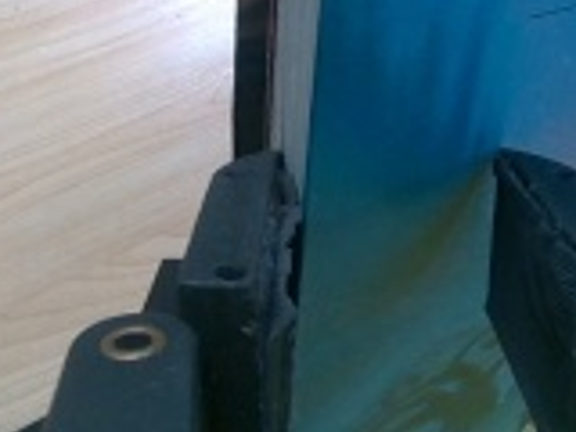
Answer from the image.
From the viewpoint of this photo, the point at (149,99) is 0.341 metres away.
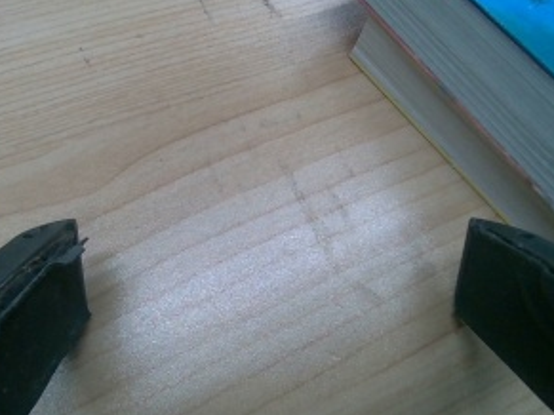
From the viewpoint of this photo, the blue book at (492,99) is 0.101 metres away.
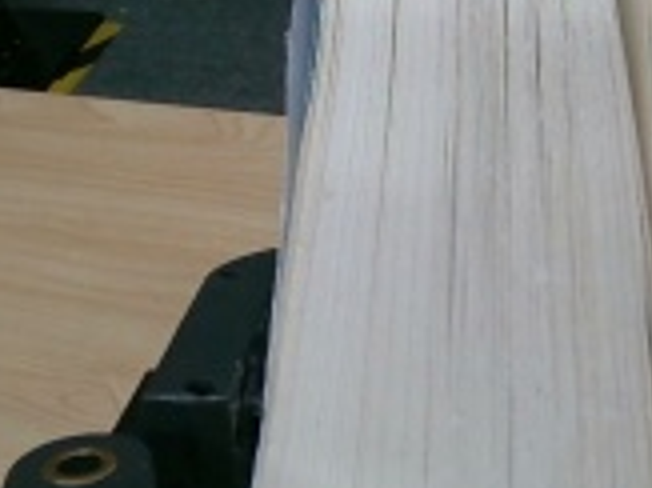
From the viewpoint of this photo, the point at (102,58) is 1.596 metres away.
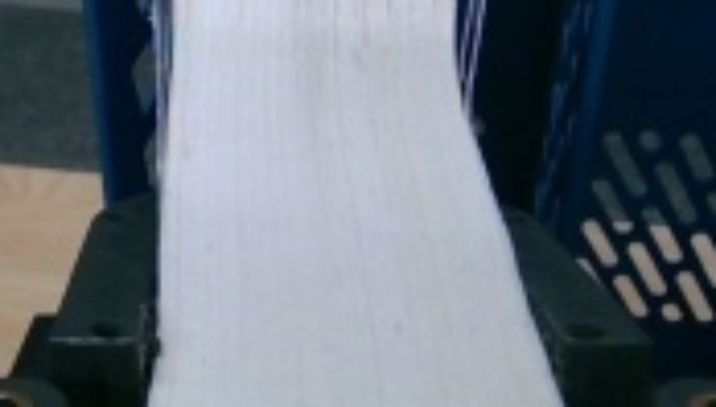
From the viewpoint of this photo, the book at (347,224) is 0.091 metres away.
